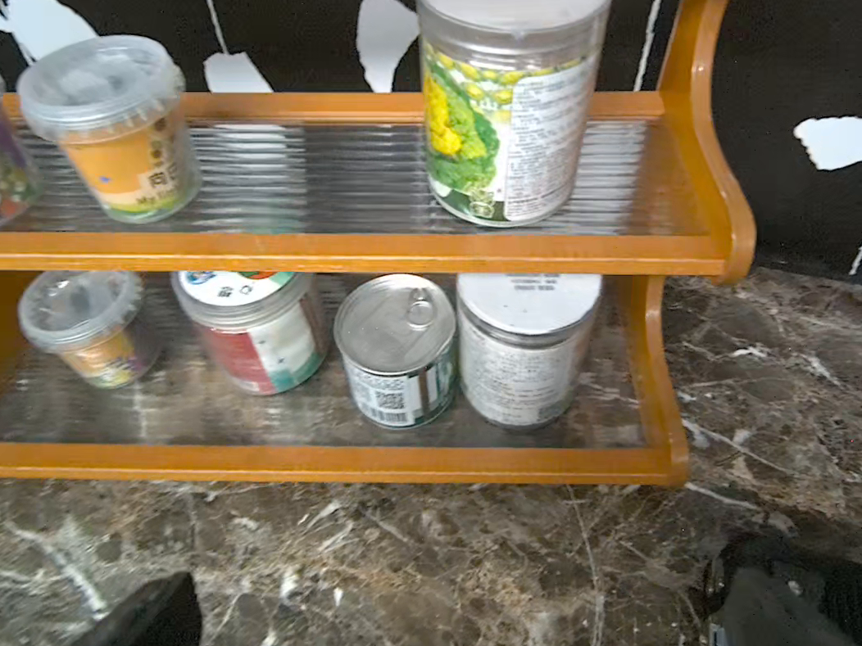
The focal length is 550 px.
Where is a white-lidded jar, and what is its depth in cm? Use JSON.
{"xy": [524, 331], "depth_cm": 29.4}
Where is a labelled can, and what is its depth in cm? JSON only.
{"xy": [393, 331], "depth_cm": 34.1}
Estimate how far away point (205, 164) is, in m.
0.318
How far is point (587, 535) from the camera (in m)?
0.340
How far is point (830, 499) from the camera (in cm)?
35.3
